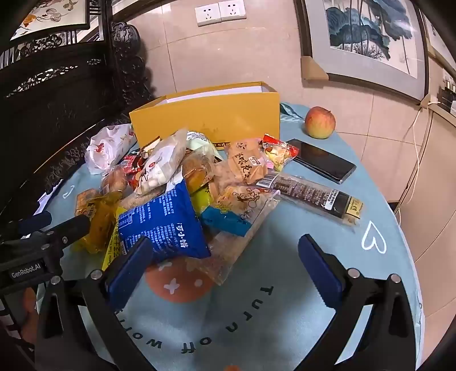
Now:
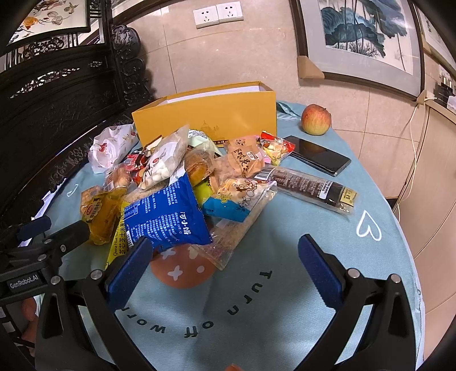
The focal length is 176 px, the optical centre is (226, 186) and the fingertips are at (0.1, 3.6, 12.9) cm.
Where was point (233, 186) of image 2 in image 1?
[234, 195]
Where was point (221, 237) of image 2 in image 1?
[220, 250]
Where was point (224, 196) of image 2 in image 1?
[223, 206]
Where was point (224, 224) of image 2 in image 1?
[223, 237]
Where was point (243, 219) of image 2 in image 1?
[244, 233]
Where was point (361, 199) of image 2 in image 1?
[366, 209]
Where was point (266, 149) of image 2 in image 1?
[268, 153]
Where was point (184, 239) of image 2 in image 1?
[181, 251]
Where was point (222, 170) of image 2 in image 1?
[222, 176]
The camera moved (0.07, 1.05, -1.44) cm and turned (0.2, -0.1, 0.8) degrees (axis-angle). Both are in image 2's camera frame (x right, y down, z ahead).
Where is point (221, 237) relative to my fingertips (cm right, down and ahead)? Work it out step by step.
Match in image 1: (220, 250)
Lens distortion: too large to triangulate
Depth ≈ 18.0 cm
Right of the camera = (x - centre x) · depth / focal length = (221 - 226) · 18.0 / 176 = -0.5 cm
Down from the camera = (y - centre y) · depth / focal length = (237 - 186) · 18.0 / 176 = 5.2 cm
From the fingertips = (right, down, depth) - fingertips = (-0.5, 5.2, 18.0) - (0.1, 3.6, 12.9) = (-0.6, 1.6, 5.1) cm
Would the fingertips close on that exact spot? no
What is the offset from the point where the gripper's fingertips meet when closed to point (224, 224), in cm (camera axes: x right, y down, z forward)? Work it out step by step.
Match in image 1: (223, 237)
Lens distortion: small
Corrected for the turn = (223, 237) rotated by (-0.2, 0.1, -0.8) degrees = (224, 238)
Parallax in y = 238 - 224 = 14 px
Pixels from centre = 238 - 186 = 52 px
Depth = (focal length · move down - pixels from centre · move ahead) / parallax = (176 · 1.05 - 52 · (-1.44)) / 14 = (184.8 - (-74.88)) / 14 = 259.68 / 14 = 18.5 cm
Right of the camera = (x - centre x) · depth / focal length = (224 - 226) · 18.5 / 176 = -0.2 cm
Down from the camera = (y - centre y) · depth / focal length = (224 - 186) · 18.5 / 176 = 4.0 cm
From the fingertips = (right, down, depth) - fingertips = (-0.2, 4.0, 18.5) - (0.1, 3.6, 12.9) = (-0.3, 0.4, 5.6) cm
Would the fingertips close on that exact spot? no
